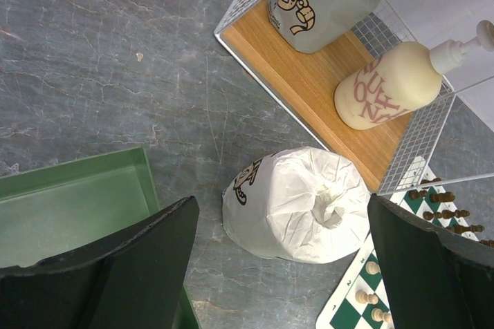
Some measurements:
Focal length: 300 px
[request] Quick one: fingertip distance to the lotion bottle at 394,86, in meters? No need to be exact.
[reply] 0.24 m
[request] What's the distance between the gripper's fingertips and the dark brown pawn at 445,197, in meters? No need to be exact.
[reply] 0.42 m
[request] Give me the depth of the board at 345,314. I need it in meters. No need to be exact.
[reply] 0.37 m
[request] Sideways adjustment for the board at 345,314, in meters? No need to be exact.
[reply] right by 0.08 m
